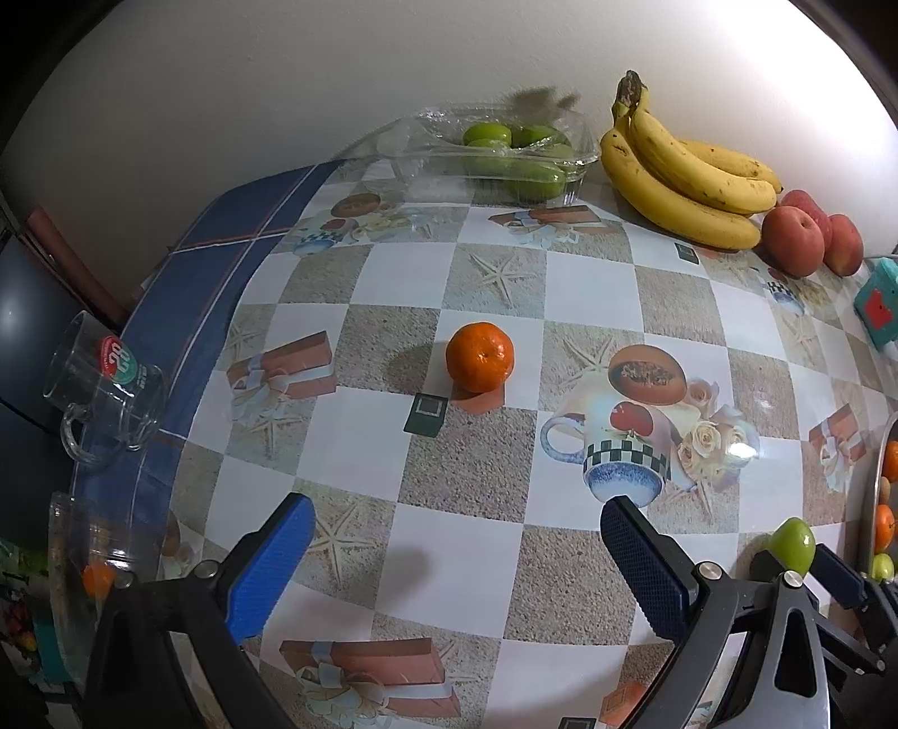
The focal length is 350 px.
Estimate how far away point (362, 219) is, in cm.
27.8
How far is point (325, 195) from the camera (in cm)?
31.3
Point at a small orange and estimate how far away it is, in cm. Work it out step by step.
Pixel: (478, 350)
Opposite edges: (455, 382), (504, 332)
Apparent span = sqrt((504 - 455)^2 + (382 - 332)^2) = 70 px
Actual span ≈ 3.6 cm
Depth = focal length * actual span / apparent span = 350 * 3.6 / 70 = 18.0 cm
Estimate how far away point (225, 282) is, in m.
0.28
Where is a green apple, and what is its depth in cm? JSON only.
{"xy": [484, 130], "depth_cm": 27.4}
